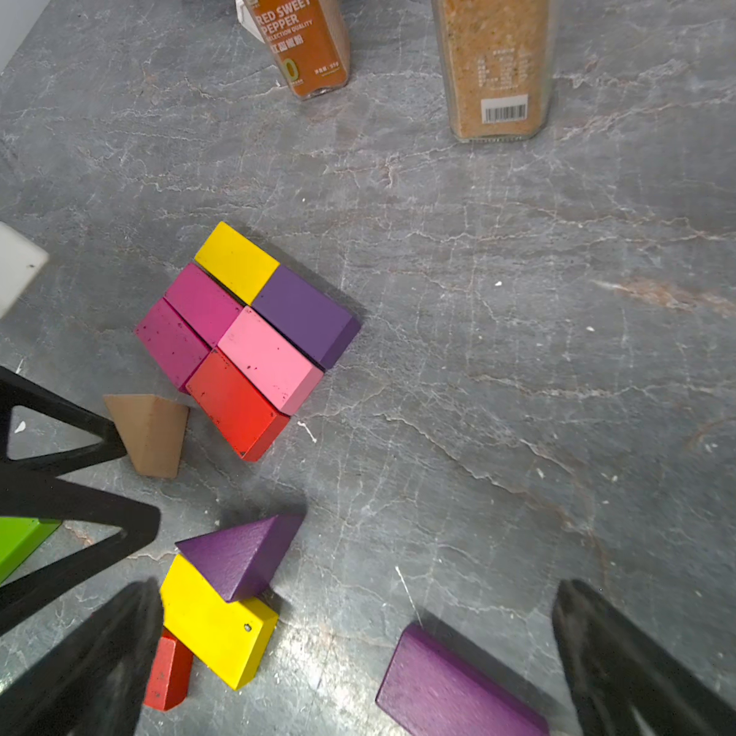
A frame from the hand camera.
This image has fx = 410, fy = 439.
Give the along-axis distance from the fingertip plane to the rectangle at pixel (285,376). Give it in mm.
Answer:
132 millimetres
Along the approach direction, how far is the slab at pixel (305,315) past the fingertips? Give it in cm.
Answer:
15 centimetres
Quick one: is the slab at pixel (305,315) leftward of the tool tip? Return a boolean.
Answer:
true
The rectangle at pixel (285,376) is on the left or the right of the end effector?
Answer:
left
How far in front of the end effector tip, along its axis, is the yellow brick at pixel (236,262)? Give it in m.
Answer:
0.19 metres
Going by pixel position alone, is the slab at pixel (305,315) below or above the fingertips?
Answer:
above
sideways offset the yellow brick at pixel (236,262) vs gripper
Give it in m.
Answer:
left: 0.08 metres
